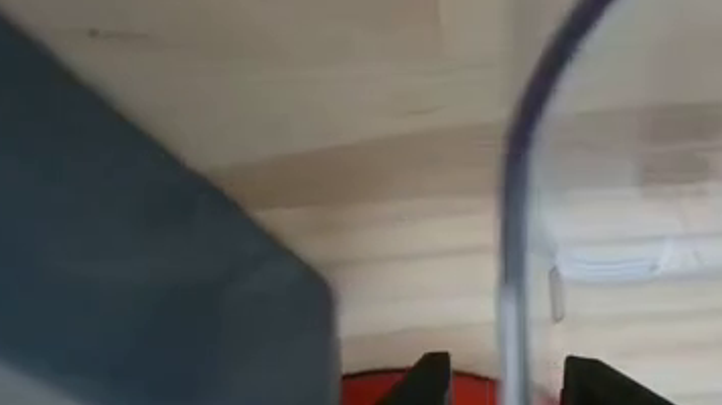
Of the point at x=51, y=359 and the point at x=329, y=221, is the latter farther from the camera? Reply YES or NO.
YES
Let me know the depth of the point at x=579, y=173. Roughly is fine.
8 inches
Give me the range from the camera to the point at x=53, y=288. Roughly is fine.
6 inches
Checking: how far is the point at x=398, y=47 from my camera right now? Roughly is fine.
7 inches
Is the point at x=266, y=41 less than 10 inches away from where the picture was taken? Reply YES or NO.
YES
